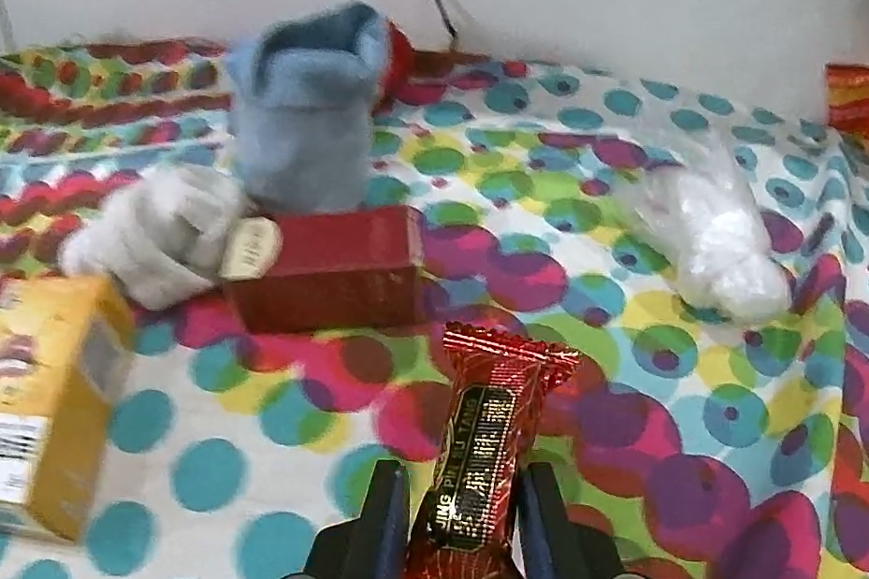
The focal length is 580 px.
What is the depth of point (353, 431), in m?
0.166
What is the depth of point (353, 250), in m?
0.175
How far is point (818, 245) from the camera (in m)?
0.210
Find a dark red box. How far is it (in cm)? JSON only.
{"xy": [329, 269], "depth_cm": 17.0}
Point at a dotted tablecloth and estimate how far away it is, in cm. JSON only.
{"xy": [240, 466], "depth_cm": 15.6}
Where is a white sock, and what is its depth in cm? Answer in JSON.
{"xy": [166, 232], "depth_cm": 17.2}
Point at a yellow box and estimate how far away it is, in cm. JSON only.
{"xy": [25, 410], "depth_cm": 12.9}
